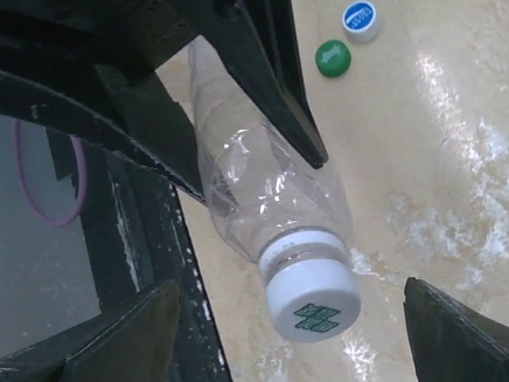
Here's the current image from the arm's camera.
tool tip to the green cap at (333, 55) along axis: 28 centimetres
camera depth of the white bottle cap at (361, 22): 38 centimetres
lateral move to align with the white bottle cap at (361, 22): Right: 6 centimetres
